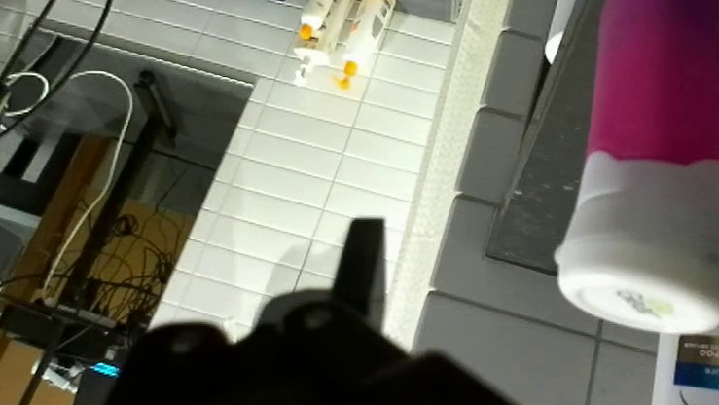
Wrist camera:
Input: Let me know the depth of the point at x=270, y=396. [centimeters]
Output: 11.5
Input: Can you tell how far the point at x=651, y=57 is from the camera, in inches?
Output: 6.2
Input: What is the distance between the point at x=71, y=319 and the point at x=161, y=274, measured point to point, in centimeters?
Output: 35.6
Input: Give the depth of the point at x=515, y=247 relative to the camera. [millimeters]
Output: 463
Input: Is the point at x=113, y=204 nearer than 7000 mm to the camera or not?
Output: yes
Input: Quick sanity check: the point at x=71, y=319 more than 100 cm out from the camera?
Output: yes
